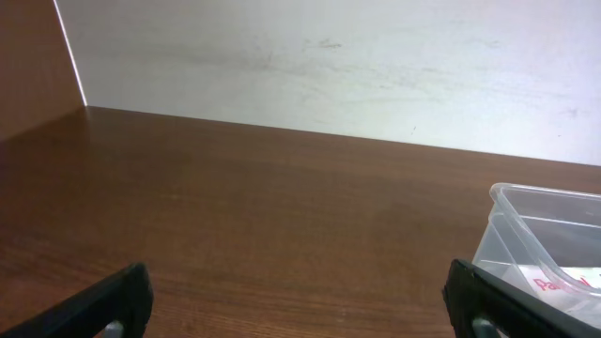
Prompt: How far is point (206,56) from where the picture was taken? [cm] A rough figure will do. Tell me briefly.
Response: Roughly 59cm.

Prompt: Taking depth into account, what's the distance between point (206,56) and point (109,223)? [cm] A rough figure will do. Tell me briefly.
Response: Around 37cm, point to point.

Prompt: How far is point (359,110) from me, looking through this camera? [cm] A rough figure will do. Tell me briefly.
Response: Depth: 61cm.

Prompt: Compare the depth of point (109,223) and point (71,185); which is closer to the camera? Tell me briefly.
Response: Point (109,223) is closest.

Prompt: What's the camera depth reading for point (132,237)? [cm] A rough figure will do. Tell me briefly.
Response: About 33cm from the camera.

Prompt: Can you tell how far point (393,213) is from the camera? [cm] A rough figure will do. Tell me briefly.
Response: Roughly 41cm from the viewpoint.

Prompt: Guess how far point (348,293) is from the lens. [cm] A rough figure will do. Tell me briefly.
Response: Looks like 29cm.

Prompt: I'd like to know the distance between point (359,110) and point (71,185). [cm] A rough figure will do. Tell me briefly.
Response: It comes to 49cm.

